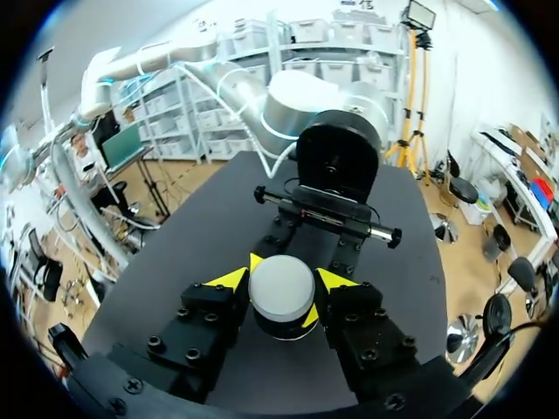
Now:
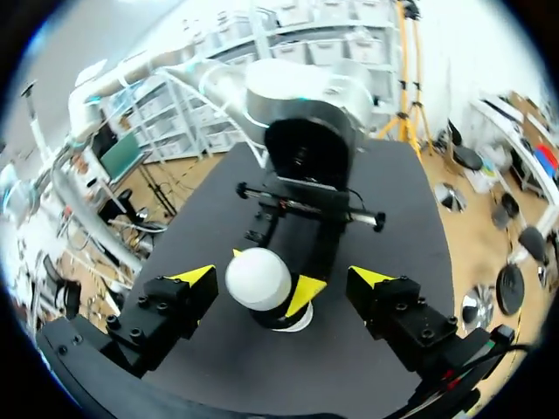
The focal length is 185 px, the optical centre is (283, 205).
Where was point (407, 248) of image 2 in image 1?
[405, 270]
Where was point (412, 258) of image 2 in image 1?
[409, 280]
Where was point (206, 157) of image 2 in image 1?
[205, 163]
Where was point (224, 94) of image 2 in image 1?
[242, 98]
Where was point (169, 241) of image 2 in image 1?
[161, 239]
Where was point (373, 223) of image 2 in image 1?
[389, 239]
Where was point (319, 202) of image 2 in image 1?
[341, 214]
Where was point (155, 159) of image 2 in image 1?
[154, 156]
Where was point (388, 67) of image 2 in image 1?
[394, 94]
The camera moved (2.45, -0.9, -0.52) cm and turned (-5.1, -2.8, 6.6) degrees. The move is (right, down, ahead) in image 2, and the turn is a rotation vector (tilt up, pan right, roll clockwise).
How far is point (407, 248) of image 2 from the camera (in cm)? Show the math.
Same point in image 1: (405, 270)
Lens distortion: too large to triangulate
Depth ~ 27.5 cm
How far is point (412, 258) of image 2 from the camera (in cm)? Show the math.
Same point in image 1: (409, 280)
Lens distortion: too large to triangulate
Depth ~ 25.8 cm
